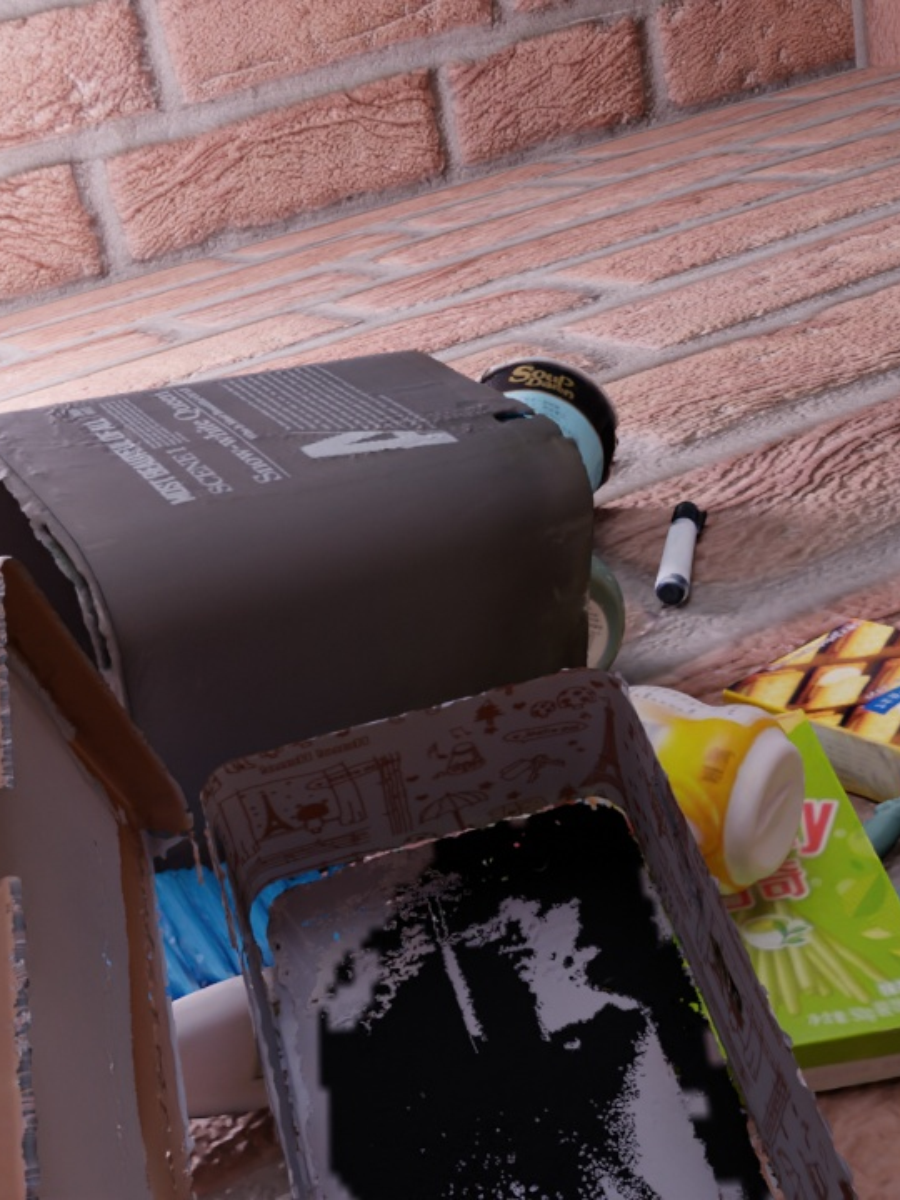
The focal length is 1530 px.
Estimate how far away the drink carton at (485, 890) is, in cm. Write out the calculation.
Edge pixels: (395, 925), (639, 865)
Actual size ~ 9.0 cm
Size in pixels = sqrt((639 - 395)**2 + (925 - 865)**2) = 251 px
Distance from the camera = focal length * actual size / size in pixels = 1530 * 9.0 / 251 = 54.9 cm
